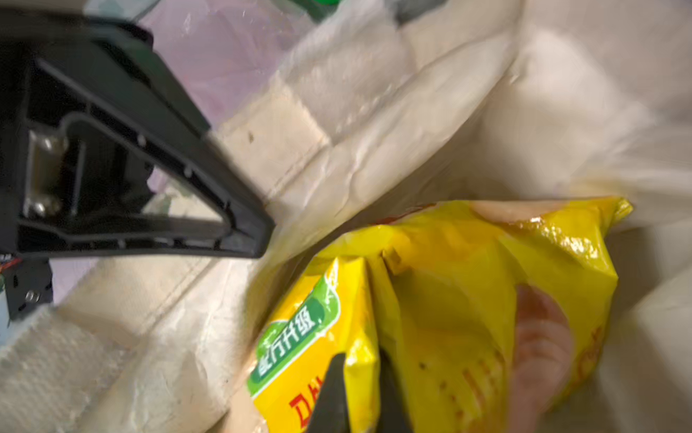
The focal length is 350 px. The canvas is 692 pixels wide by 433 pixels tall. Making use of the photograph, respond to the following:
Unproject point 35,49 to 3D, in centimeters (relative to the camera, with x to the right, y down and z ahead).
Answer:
(-8.2, -4.1, 9.2)

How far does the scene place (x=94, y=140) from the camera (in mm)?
112

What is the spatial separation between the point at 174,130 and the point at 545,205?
0.427 ft

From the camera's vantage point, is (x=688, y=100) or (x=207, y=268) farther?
(x=207, y=268)

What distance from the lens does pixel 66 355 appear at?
138mm

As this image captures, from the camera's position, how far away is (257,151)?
11.7 centimetres

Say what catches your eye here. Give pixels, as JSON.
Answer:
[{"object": "yellow chip bag", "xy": [464, 289]}]

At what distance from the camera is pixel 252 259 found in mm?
135

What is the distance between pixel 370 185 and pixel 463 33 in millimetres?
57

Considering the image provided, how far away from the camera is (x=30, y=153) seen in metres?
0.10

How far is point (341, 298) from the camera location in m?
0.09

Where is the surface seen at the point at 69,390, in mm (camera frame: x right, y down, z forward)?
(-100, 58, 140)

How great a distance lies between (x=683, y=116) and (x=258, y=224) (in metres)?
0.13

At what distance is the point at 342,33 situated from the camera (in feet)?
0.32

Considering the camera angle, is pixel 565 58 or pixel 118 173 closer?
pixel 565 58

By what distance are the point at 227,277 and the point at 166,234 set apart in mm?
29

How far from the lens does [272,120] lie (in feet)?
0.37

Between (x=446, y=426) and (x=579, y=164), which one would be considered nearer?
(x=446, y=426)
